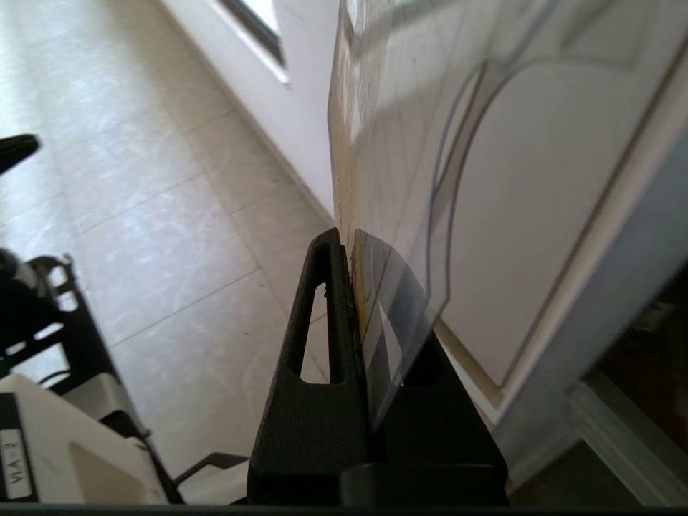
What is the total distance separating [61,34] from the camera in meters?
2.88

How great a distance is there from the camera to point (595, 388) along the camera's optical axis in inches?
15.66

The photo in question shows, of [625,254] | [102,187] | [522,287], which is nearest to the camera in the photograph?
[625,254]

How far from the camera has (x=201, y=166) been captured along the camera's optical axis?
2.01 metres

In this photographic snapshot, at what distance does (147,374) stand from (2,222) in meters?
1.16

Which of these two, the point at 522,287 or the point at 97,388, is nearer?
the point at 97,388

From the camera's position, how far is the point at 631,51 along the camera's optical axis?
458 millimetres

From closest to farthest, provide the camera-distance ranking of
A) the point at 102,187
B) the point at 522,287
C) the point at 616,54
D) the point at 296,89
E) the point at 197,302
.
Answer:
the point at 616,54, the point at 522,287, the point at 296,89, the point at 197,302, the point at 102,187

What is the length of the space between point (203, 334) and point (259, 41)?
98.7cm

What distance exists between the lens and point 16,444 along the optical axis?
0.25 metres

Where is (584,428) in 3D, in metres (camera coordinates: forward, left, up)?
(0.431, -0.213, -0.152)

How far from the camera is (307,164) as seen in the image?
1599mm

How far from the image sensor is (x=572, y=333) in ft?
1.22

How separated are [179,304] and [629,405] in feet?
4.90

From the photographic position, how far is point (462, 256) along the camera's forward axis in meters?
0.99

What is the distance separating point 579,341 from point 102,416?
47.6cm

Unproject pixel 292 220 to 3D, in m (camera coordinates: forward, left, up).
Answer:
(1.778, 0.198, 0.143)

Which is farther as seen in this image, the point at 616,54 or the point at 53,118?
the point at 53,118

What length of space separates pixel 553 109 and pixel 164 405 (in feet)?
4.43

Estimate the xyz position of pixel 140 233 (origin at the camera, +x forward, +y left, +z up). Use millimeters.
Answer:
(1847, 827, 101)

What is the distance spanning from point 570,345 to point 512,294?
0.52 meters

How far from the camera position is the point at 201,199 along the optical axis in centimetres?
190.2
